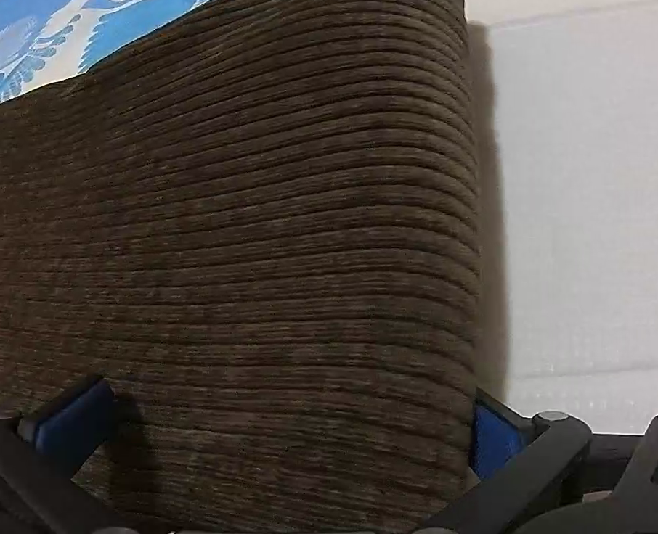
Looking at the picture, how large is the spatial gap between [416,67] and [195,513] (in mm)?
145

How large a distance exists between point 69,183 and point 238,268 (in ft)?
0.33

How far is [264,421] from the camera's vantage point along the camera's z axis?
0.12 meters

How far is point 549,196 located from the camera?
7.00 inches

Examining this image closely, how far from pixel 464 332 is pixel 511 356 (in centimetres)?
4.7

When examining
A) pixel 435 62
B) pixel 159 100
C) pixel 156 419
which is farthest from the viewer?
pixel 159 100

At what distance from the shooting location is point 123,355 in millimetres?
148

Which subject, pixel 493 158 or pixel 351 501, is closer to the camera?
pixel 351 501

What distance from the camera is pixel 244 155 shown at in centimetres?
16.0

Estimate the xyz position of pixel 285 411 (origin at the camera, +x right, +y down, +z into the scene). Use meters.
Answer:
(-0.009, 0.033, 0.121)

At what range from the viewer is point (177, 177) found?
0.17m

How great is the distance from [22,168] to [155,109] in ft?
0.27

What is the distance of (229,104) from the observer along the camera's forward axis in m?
0.17

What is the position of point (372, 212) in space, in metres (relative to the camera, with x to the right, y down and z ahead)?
(0.011, -0.014, 0.137)

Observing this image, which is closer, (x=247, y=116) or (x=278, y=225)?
(x=278, y=225)

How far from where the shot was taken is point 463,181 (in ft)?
0.48

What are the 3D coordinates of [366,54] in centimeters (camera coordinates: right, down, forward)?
(1.3, -7.0, 16.9)

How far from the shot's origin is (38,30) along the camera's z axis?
0.55 meters

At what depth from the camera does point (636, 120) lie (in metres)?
0.18

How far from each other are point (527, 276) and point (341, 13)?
0.11 meters

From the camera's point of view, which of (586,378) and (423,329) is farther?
(586,378)

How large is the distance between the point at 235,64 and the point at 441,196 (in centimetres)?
8.9

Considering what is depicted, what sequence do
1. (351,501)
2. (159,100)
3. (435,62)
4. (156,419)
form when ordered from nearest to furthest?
(351,501)
(156,419)
(435,62)
(159,100)
